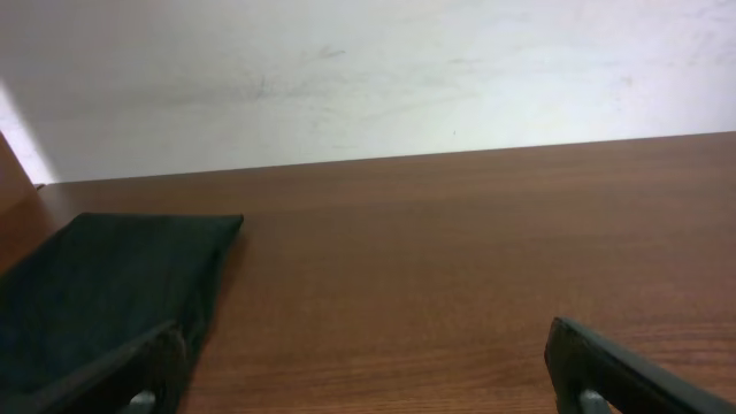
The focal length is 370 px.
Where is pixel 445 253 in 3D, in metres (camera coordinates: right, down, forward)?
(0.080, 0.048, 0.393)

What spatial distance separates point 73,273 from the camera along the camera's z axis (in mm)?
372

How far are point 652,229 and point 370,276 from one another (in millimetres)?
313

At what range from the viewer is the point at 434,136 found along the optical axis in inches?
24.15

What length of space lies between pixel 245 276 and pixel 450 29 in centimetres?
43.4

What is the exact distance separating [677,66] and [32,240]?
0.945 meters

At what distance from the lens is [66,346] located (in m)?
0.300

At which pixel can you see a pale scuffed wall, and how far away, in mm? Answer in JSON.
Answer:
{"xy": [369, 69], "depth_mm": 559}

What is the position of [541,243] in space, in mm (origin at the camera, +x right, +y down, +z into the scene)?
(184, 38, 398)

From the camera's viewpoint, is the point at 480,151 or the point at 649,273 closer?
the point at 649,273

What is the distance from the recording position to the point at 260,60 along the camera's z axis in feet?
1.801

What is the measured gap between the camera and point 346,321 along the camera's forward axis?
0.323m

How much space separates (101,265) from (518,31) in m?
0.603

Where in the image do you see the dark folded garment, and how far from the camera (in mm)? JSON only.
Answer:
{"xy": [105, 286], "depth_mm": 355}

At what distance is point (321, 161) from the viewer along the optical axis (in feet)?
2.069

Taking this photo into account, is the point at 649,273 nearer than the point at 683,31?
Yes

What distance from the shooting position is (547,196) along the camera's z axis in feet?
1.574

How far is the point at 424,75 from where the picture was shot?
0.565 m

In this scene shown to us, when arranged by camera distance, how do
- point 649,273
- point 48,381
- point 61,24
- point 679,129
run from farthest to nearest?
point 679,129 > point 61,24 > point 649,273 > point 48,381
